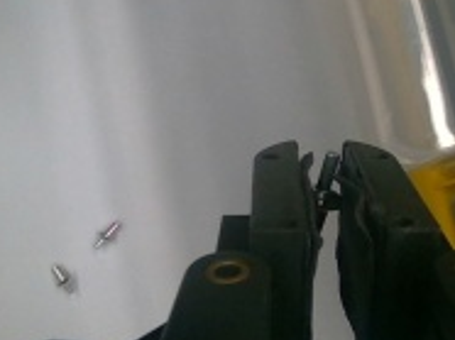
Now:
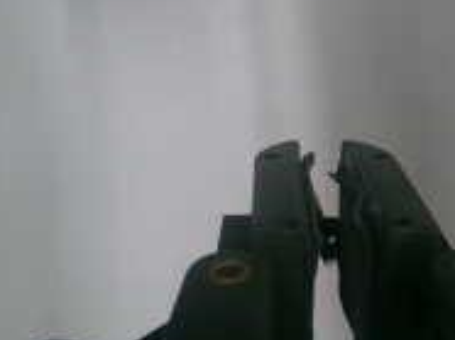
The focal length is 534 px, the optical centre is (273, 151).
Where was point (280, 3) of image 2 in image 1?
[109, 45]
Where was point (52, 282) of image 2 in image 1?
out of view
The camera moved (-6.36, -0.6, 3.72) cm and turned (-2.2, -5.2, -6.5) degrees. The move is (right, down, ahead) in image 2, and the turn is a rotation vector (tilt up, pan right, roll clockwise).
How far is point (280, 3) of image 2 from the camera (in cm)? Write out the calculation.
In image 1: (109, 45)
Lens distortion: small
Without the rotation = (109, 45) rotated by (2.2, 5.2, 6.5) degrees = (173, 11)
Parallax in x = 173 - 280 = -107 px
Pixels from centre = 173 - 273 = -100 px
Depth = (focal length × move right - pixels from centre × move ahead) / parallax = (534 × (-6.36) - (-100) × 3.72) / (-107) = (-3396.24 - (-372)) / (-107) = -3024.24 / (-107) = 28.3 cm
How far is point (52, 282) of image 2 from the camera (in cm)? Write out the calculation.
In image 1: out of view, so can't triangulate
Depth by eye ≈ 25.5 cm
